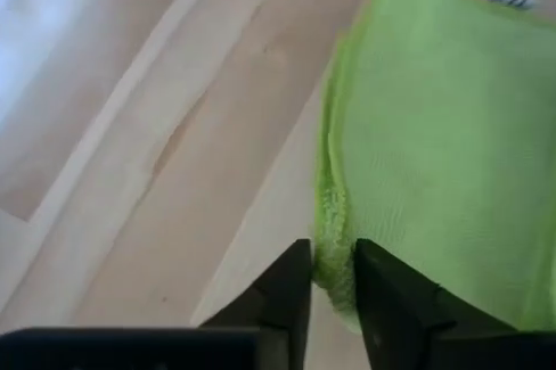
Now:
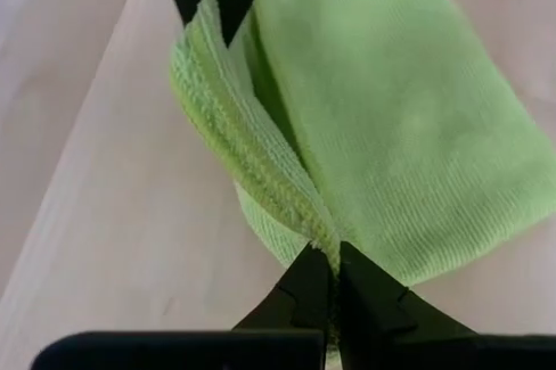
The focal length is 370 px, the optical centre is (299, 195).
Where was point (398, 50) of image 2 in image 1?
out of view
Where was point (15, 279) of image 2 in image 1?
[240, 216]
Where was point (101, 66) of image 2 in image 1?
[344, 24]
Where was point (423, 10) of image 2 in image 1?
out of view
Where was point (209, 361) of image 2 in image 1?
on the gripper
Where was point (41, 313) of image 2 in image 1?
[260, 254]
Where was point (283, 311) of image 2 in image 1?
on the gripper
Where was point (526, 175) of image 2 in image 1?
out of view
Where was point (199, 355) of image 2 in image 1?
on the gripper
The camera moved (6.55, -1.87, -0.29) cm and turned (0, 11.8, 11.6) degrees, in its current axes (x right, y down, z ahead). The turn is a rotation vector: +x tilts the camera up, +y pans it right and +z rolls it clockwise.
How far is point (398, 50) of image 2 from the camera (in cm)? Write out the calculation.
Same point in image 1: out of view, so can't triangulate
Depth: about 17.7 cm
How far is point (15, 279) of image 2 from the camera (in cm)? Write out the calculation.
Same point in image 1: (240, 216)
Lens distortion: small
Without the rotation = (240, 216) rotated by (0, -11.8, -11.6) degrees = (164, 237)
Disparity in x = 164 - 15 = 149 px
Pixels from centre = 164 - 299 = -135 px
Depth = (focal length * move right - pixels from centre * move ahead) / disparity = (370 * 6.55 - (-135) * (-0.29)) / 149 = (2423.5 - 39.15) / 149 = 2384.35 / 149 = 16.0 cm
